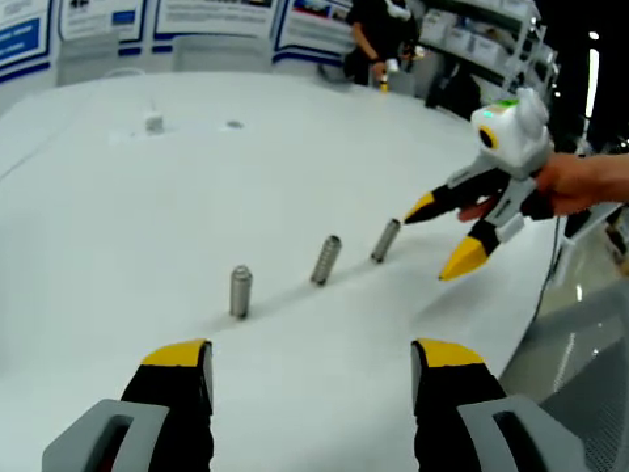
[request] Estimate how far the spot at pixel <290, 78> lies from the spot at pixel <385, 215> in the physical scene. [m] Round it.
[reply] About 0.93 meters.
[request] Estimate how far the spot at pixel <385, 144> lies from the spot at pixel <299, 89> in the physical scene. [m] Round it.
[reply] About 0.45 meters.
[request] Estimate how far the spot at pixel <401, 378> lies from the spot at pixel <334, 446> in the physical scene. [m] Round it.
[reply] About 0.09 meters.
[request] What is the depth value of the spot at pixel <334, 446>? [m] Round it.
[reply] About 0.16 meters.
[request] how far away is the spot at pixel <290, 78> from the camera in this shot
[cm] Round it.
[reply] About 104 centimeters.
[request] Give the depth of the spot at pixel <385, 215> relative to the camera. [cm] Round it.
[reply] About 40 centimeters.
